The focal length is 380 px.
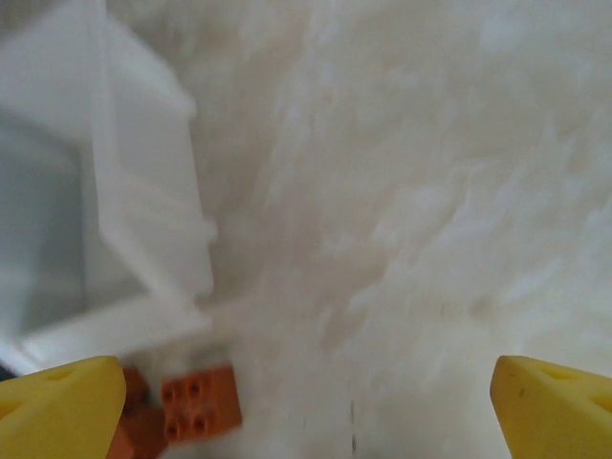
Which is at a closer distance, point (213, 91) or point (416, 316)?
point (416, 316)

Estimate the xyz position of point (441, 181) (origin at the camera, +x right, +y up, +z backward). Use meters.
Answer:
(0.065, 0.025, -0.181)

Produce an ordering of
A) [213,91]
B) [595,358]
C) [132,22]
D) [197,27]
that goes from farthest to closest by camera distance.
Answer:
[132,22]
[197,27]
[213,91]
[595,358]

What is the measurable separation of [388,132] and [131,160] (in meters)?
0.127

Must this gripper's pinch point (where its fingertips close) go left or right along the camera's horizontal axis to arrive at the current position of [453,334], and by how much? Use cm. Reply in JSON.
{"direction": "right", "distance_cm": 6.4}

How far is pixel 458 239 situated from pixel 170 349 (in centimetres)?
16.8

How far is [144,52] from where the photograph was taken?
206mm

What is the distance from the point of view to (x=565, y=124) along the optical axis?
0.543 ft

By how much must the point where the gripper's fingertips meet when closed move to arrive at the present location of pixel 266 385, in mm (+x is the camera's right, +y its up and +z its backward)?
(-21, -42, -98)

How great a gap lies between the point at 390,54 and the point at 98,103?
15.1 centimetres

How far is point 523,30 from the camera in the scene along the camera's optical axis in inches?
7.15

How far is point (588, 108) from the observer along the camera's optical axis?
0.163 m

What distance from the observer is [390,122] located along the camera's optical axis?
197 mm

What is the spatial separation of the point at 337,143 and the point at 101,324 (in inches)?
6.00

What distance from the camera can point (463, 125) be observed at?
0.182 metres

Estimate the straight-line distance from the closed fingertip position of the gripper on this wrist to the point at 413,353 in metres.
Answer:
0.091

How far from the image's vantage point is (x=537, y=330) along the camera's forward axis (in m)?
0.152

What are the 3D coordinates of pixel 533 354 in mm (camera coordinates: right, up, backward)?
(92, -49, -151)

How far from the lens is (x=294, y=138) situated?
217 mm

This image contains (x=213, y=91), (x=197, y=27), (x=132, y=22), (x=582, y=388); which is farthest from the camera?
(x=132, y=22)

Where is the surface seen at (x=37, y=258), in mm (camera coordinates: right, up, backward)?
(-163, -15, -226)

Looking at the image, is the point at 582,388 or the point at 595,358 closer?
the point at 582,388

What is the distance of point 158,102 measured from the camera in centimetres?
21.7

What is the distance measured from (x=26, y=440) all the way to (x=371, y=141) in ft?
0.589

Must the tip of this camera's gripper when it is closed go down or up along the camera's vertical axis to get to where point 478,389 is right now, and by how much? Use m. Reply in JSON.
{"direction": "down", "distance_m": 0.030}

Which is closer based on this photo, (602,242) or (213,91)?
(602,242)

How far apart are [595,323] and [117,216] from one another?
0.634 feet
